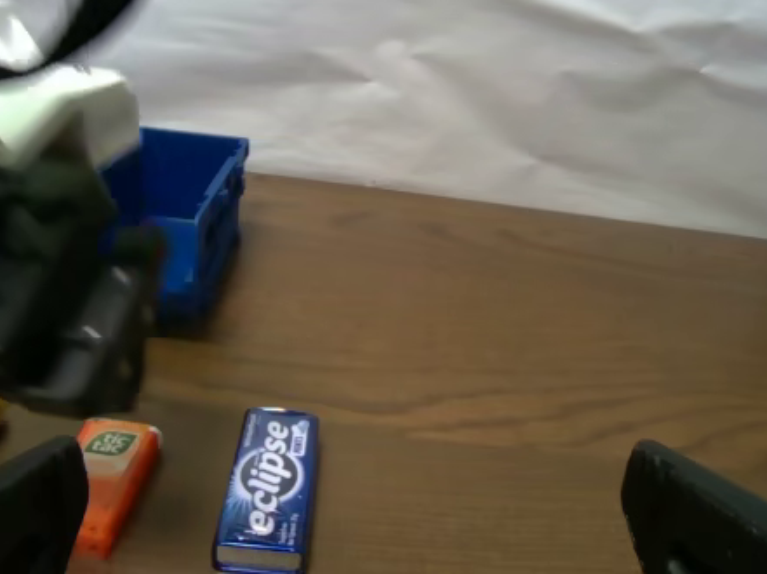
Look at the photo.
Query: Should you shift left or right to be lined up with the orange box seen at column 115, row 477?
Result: Left, I think.
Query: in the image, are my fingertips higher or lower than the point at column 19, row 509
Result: In the image, the fingertips appear higher than the point at column 19, row 509.
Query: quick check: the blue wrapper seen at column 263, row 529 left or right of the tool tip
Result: Left for the blue wrapper seen at column 263, row 529.
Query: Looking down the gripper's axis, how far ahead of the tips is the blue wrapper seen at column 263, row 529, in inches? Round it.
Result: Still 3 inches.
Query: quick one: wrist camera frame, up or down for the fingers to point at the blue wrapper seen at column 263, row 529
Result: Down.
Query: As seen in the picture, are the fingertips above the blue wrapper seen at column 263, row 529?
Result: Yes.
